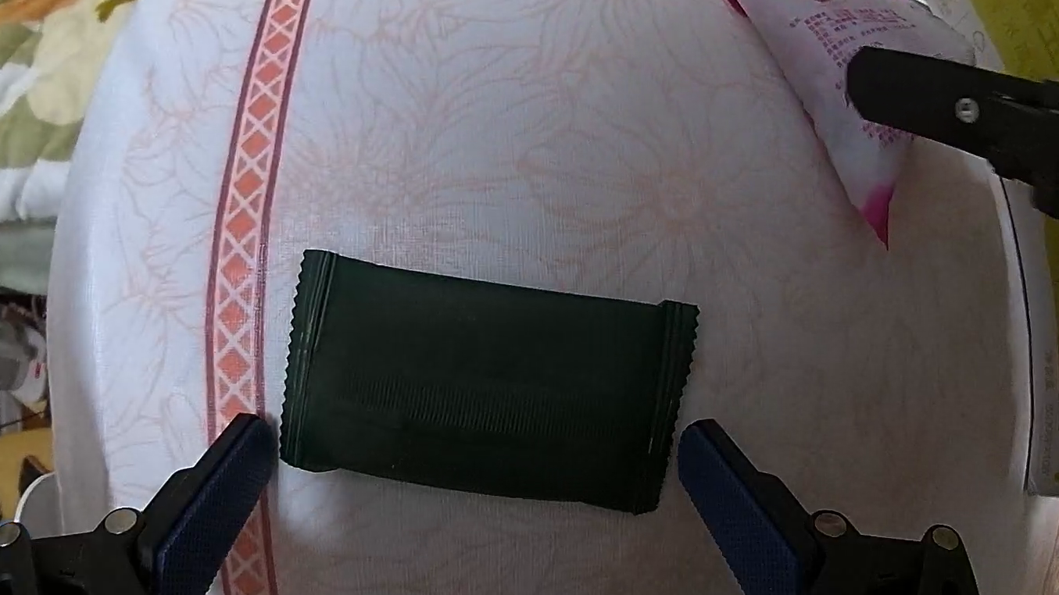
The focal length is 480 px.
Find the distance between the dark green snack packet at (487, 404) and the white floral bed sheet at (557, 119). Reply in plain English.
The distance of the dark green snack packet at (487, 404) from the white floral bed sheet at (557, 119) is about 3.1 inches.
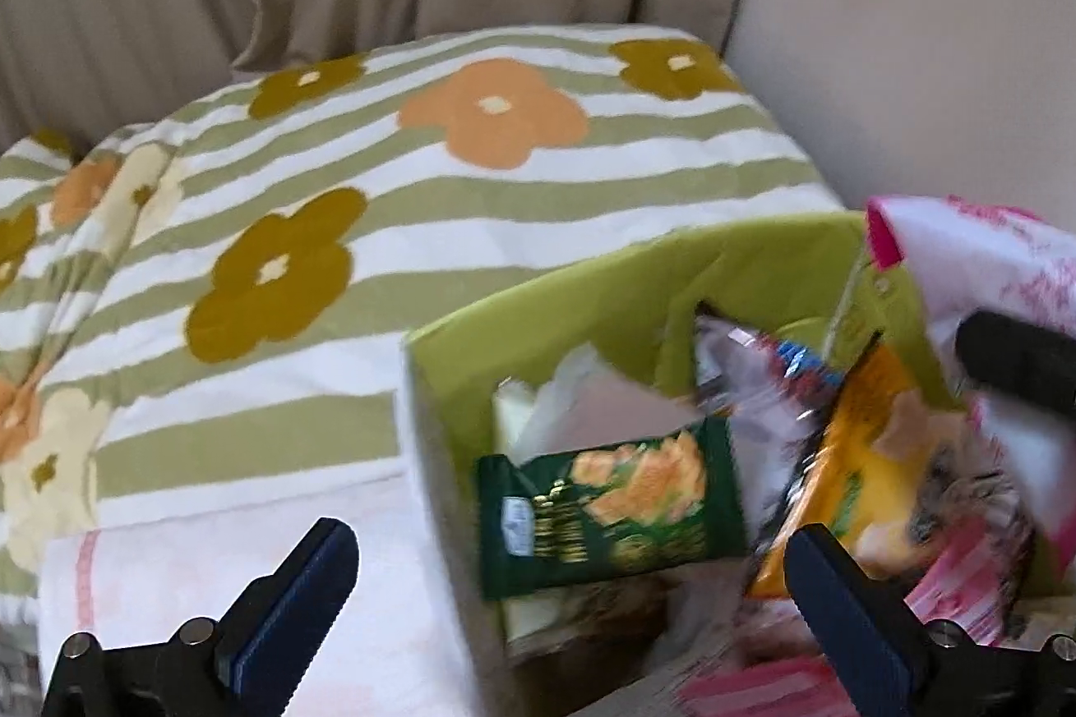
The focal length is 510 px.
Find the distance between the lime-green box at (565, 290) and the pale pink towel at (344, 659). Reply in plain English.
The distance of the lime-green box at (565, 290) from the pale pink towel at (344, 659) is about 9.3 inches.
